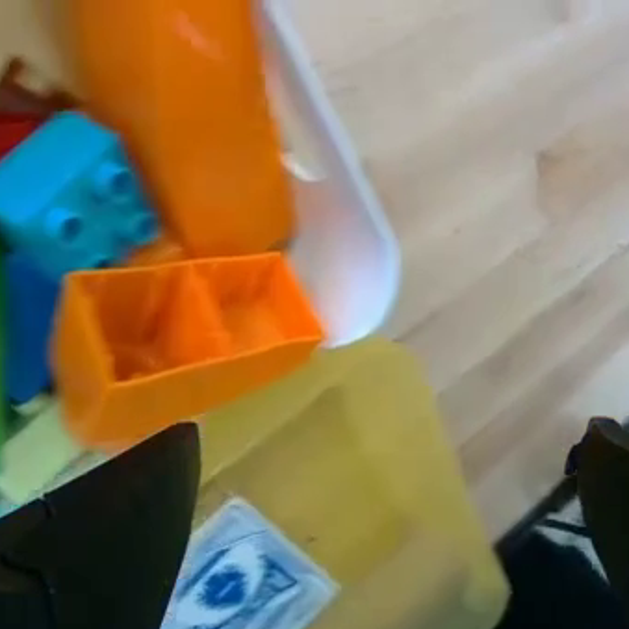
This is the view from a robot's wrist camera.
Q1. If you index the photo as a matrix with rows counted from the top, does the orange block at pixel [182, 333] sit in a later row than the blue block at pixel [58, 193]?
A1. yes

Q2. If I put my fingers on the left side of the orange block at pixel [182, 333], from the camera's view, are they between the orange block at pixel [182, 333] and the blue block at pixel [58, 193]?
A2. yes

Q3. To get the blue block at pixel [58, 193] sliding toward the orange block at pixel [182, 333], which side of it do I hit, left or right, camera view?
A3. left

